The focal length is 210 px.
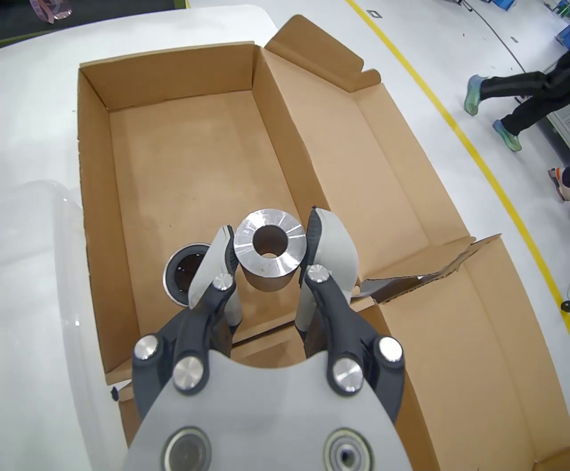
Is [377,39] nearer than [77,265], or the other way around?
[77,265]

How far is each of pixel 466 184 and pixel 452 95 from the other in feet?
2.52

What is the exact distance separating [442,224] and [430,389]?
0.768 ft

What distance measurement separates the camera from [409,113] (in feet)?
4.20

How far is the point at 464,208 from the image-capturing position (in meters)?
1.11

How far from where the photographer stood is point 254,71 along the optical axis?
291 mm

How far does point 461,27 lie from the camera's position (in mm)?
1865

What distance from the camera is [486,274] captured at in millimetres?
272

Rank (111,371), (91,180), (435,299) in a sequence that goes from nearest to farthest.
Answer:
(111,371) → (91,180) → (435,299)

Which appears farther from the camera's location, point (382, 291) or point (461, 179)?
point (461, 179)

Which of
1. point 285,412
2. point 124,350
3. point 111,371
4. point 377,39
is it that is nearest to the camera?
point 285,412

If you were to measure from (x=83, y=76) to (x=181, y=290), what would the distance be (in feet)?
0.88

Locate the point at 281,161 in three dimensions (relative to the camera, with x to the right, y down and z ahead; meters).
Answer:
(0.005, -0.085, 0.280)

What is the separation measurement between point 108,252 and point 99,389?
0.13m

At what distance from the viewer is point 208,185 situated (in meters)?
0.26

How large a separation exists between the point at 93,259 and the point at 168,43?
36.4cm

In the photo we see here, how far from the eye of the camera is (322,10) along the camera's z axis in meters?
1.51

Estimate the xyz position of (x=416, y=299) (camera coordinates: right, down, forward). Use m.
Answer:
(0.139, 0.073, 0.205)

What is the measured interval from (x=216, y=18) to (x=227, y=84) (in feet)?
0.61

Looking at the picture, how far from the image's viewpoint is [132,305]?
8.16 inches

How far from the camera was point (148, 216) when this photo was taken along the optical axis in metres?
0.24

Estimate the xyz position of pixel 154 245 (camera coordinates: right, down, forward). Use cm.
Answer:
(-13.5, 2.1, 23.2)

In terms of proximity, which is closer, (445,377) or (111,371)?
(111,371)
